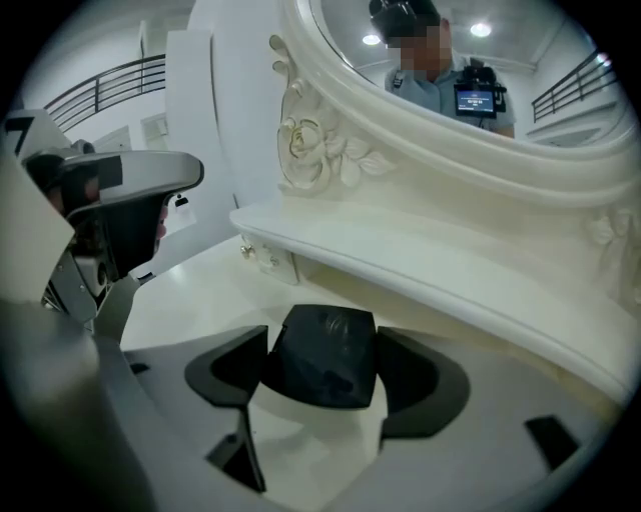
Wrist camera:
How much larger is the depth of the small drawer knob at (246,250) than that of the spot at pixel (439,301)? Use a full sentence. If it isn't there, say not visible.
Relative to the camera, the small drawer knob at (246,250) is deeper than the spot at pixel (439,301) by 6.2 inches.
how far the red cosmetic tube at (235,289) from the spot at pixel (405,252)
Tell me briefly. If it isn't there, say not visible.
not visible
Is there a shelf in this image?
Yes
